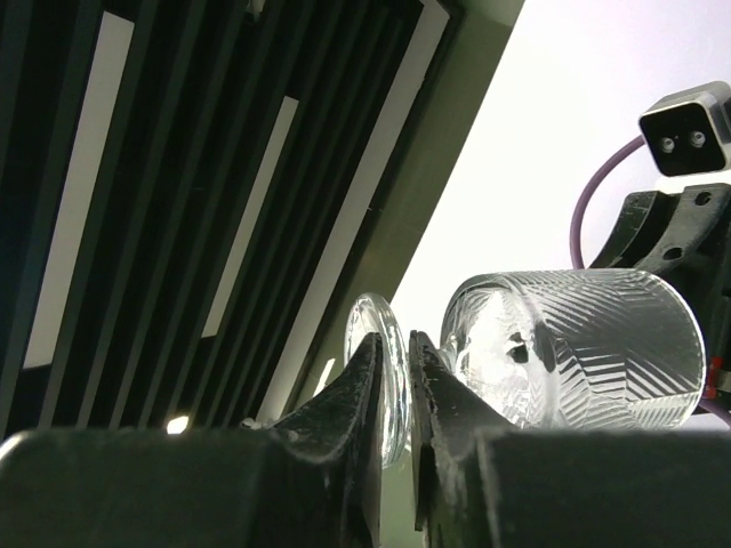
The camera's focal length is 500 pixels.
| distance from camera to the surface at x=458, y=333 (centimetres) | 18 |
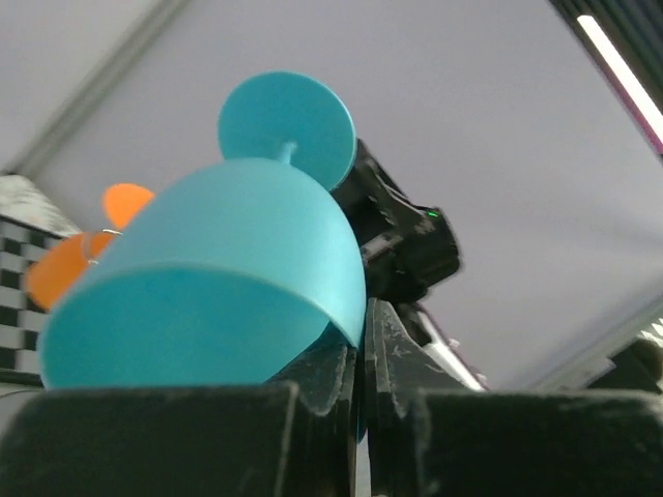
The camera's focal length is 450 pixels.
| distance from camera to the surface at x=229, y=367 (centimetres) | 15 |
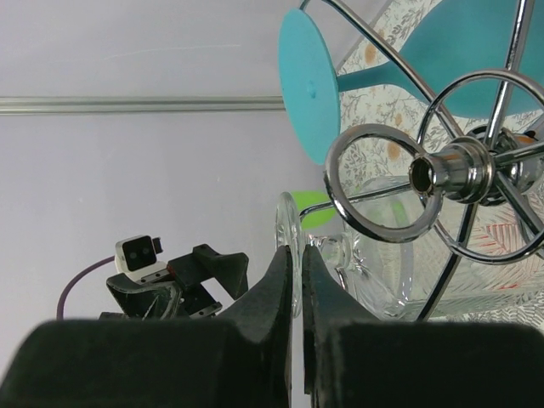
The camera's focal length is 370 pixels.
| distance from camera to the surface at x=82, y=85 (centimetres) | 81 |
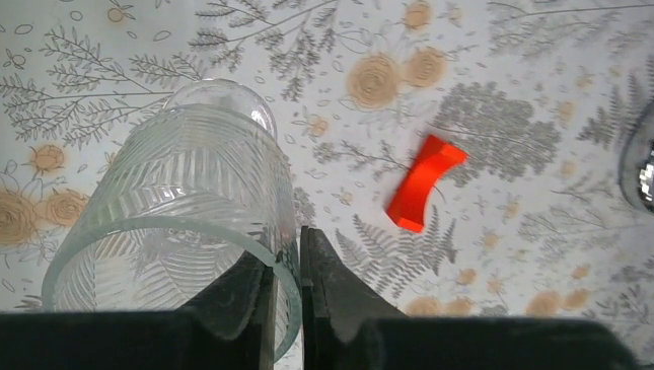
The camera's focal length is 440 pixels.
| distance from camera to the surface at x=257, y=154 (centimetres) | 15 |
